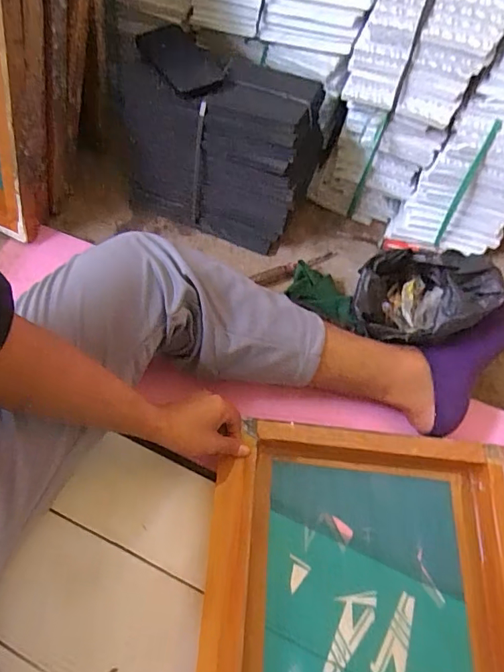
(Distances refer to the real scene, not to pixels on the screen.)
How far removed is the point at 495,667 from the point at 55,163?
3.120 feet

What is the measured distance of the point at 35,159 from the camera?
2.518 ft

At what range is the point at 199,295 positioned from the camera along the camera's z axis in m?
0.589

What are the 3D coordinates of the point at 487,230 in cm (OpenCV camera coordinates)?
(37.1, -16.9, 83.6)

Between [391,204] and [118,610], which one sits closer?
[118,610]

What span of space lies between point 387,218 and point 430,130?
18.5 cm

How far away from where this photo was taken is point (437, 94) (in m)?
0.686

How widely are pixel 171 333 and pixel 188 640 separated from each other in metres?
0.376

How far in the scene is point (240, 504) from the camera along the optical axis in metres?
0.606

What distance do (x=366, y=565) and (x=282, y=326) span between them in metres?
0.324

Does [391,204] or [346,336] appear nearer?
[346,336]

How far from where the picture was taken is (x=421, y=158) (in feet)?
2.558

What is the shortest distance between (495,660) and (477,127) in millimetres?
676

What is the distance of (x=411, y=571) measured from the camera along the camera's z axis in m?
0.608

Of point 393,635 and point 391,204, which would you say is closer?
point 393,635

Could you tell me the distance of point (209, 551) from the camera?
1.916 feet

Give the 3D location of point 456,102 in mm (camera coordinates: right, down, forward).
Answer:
(263, -311, 688)

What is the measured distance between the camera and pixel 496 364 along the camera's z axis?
0.771 m

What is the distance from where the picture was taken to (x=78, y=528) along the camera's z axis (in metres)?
0.570

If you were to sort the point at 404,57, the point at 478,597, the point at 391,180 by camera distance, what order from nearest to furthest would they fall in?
1. the point at 478,597
2. the point at 404,57
3. the point at 391,180

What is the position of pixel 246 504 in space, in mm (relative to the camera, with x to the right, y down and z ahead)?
(-13, 225, 607)

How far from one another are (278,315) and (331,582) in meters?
0.347

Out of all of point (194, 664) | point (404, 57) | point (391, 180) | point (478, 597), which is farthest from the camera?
point (391, 180)
